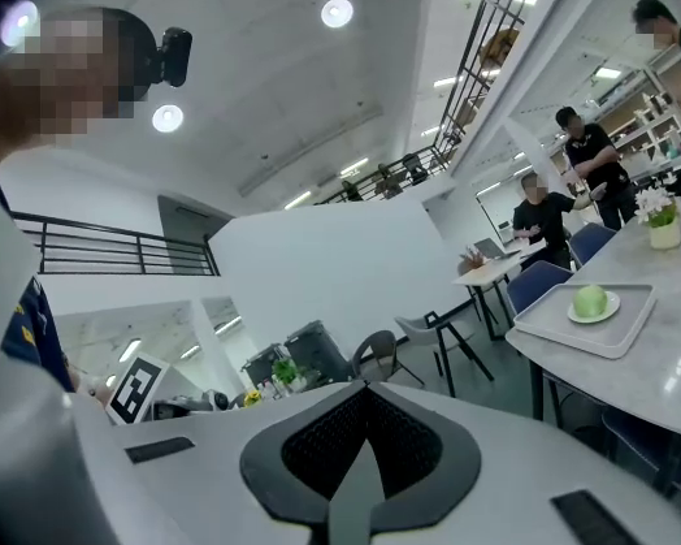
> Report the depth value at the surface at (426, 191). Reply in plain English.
The camera sees the surface at (426, 191) at a depth of 428 cm.
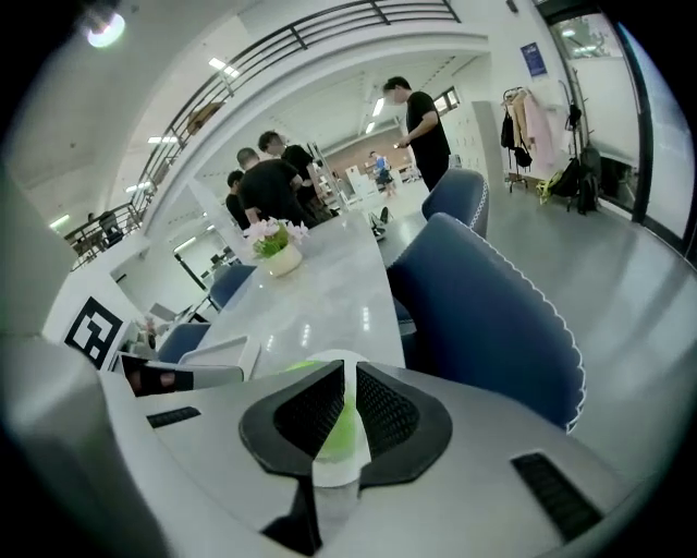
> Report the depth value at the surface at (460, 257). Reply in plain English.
The camera sees the surface at (460, 257) at a depth of 17 cm.
